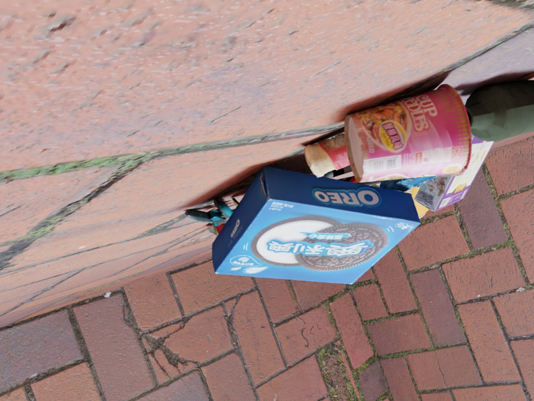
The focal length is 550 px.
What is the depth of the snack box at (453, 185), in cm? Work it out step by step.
Opposite edges: (423, 206), (493, 142)
True span across the line of sight: about 15.1 cm
Span in the image = sqrt((493 - 423)^2 + (206 - 142)^2) = 95 px
Depth = focal length * true span / span in the image = 550 * 15.1 / 95 = 87.4 cm
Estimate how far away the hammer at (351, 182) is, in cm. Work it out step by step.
Opposite edges: (211, 223), (377, 183)
True span across the line of sight: about 30.1 cm
Span in the image = sqrt((377 - 211)^2 + (223 - 183)^2) = 171 px
Depth = focal length * true span / span in the image = 550 * 30.1 / 171 = 96.8 cm
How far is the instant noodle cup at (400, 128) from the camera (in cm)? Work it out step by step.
Opposite edges: (344, 133), (471, 133)
True span across the line of sight: about 13.0 cm
Span in the image = 471 - 344 = 127 px
Depth = focal length * true span / span in the image = 550 * 13.0 / 127 = 56.3 cm
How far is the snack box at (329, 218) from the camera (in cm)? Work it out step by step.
Opposite edges: (232, 213), (417, 227)
True span across the line of sight: about 26.4 cm
Span in the image = sqrt((417 - 232)^2 + (227 - 213)^2) = 186 px
Depth = focal length * true span / span in the image = 550 * 26.4 / 186 = 78.1 cm
